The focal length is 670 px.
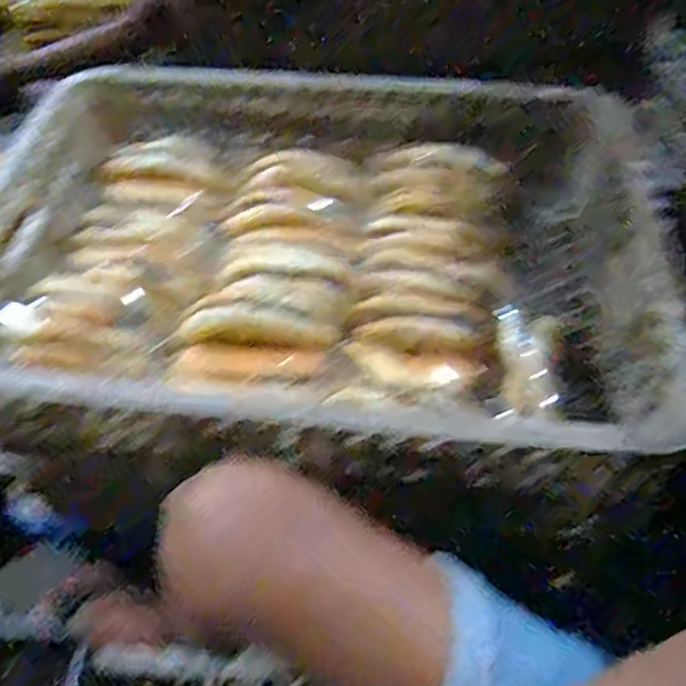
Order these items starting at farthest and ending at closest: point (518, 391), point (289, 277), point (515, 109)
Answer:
point (515, 109) > point (289, 277) > point (518, 391)

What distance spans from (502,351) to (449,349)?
45 millimetres

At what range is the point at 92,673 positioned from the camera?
0.518m

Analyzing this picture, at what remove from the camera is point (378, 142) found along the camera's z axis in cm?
73.0

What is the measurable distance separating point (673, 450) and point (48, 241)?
1.935 feet

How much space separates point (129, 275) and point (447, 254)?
29.9 centimetres

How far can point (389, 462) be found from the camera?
0.498m

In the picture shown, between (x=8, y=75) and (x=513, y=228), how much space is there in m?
1.284

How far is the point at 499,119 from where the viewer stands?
0.703 meters

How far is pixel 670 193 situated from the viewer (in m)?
0.708

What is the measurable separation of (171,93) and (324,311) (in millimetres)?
331

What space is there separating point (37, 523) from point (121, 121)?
17.63 inches

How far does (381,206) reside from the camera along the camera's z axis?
0.715 meters

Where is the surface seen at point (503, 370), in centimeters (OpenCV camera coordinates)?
(13.1, 2.1, 56.3)

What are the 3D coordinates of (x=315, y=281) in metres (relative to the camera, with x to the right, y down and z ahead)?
(-0.026, -0.057, 0.614)

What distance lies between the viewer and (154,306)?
24.56 inches

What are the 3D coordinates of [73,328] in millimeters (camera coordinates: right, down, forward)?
(-229, -13, 564)

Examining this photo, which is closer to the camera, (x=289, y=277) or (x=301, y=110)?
(x=289, y=277)

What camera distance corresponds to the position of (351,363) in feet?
1.939

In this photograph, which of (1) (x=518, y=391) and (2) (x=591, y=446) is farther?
(1) (x=518, y=391)

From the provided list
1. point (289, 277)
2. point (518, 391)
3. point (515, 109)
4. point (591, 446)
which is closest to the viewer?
point (591, 446)

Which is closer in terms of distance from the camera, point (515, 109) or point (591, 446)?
point (591, 446)

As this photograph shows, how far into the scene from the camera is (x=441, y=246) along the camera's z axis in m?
0.642
